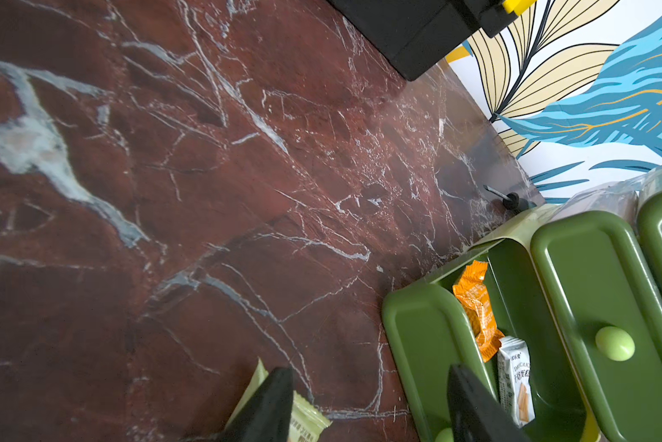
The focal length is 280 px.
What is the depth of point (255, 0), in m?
0.234
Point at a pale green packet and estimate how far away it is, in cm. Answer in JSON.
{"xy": [309, 422], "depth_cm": 14.9}
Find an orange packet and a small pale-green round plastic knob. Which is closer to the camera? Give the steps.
Orange packet: pixel (470, 290), depth ≈ 27.1 cm
Small pale-green round plastic knob: pixel (614, 341), depth ≈ 22.6 cm
Compare the depths: 22.6 < 27.1
Closer to the camera: small pale-green round plastic knob
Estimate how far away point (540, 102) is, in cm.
51.5
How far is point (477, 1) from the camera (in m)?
0.265
